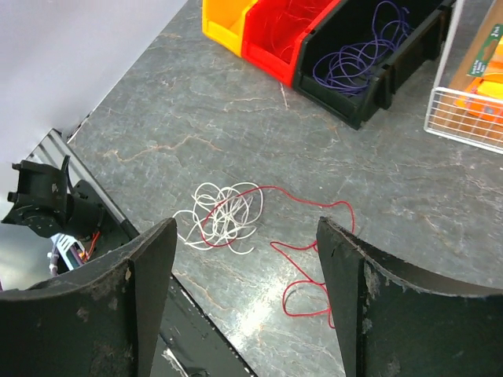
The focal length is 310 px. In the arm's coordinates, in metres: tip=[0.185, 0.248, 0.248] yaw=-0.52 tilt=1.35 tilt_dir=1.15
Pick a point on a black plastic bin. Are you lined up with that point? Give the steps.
Black plastic bin: pixel (346, 27)
Spot straight below the gripper: (328, 286)
Error right in the image: about 0.074 m
Error up in the image: about 0.325 m
Image right, in the arm's axes = (cos(yaw), sin(yaw)) = (cos(-0.52), sin(-0.52)) = (0.868, -0.497)
Image up, in the arm's axes = (-sin(yaw), cos(yaw)) = (0.497, 0.868)
Move = error right * image right + error up * image up = 0.074 * (0.868, -0.497) + 0.325 * (0.497, 0.868) = (0.226, 0.245) m
Target = tip + move = (0.185, 0.248) + (0.226, 0.245) = (0.411, 0.493) m
Length of the move = sqrt(0.226^2 + 0.245^2) = 0.333 m
Lined up (within 0.02 m)? 0.333 >= 0.02, so no
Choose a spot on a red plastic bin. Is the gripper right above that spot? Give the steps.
Red plastic bin: pixel (278, 25)
Spot straight below the gripper: (328, 286)
Error right in the image: about -0.023 m
Error up in the image: about 0.398 m
Image right, in the arm's axes = (cos(yaw), sin(yaw)) = (cos(-0.52), sin(-0.52)) = (0.868, -0.497)
Image up, in the arm's axes = (-sin(yaw), cos(yaw)) = (0.497, 0.868)
Move = error right * image right + error up * image up = -0.023 * (0.868, -0.497) + 0.398 * (0.497, 0.868) = (0.178, 0.357) m
Target = tip + move = (0.185, 0.248) + (0.178, 0.357) = (0.363, 0.605) m
Length of the move = sqrt(0.178^2 + 0.357^2) = 0.399 m
Lined up (within 0.02 m)? 0.399 >= 0.02, so no
